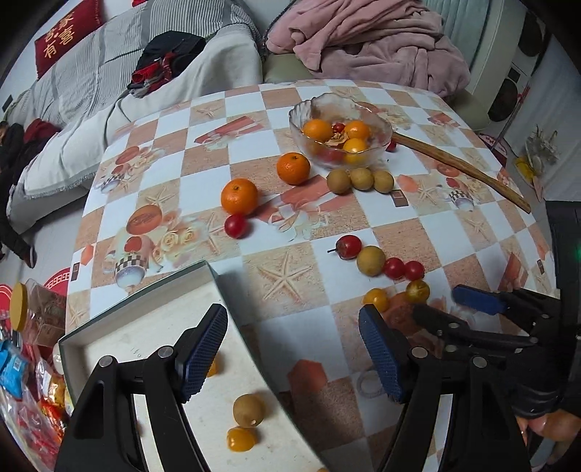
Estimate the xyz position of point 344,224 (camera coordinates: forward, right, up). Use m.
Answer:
(0.222, 0.052, 0.024)

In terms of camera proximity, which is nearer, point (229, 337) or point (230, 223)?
point (229, 337)

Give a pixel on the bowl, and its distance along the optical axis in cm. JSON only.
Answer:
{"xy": [339, 126], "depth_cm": 26.5}

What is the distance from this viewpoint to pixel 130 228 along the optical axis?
21.8 centimetres

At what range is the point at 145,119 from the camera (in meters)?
0.316

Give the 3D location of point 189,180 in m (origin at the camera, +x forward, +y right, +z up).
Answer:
(0.249, -0.128, 0.084)

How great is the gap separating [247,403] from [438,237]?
24.7 centimetres

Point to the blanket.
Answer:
(374,36)

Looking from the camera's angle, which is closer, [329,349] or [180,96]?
[329,349]

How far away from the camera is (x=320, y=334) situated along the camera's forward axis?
17.4 cm

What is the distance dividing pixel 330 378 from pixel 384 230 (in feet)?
0.501

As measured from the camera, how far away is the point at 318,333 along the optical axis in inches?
6.88

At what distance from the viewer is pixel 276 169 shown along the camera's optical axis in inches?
10.06

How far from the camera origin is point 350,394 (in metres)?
0.151

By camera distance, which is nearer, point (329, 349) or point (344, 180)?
point (329, 349)

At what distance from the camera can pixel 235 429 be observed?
0.406 feet

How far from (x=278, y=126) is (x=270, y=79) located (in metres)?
0.439

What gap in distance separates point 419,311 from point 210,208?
0.226 m

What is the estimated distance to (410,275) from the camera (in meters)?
0.184
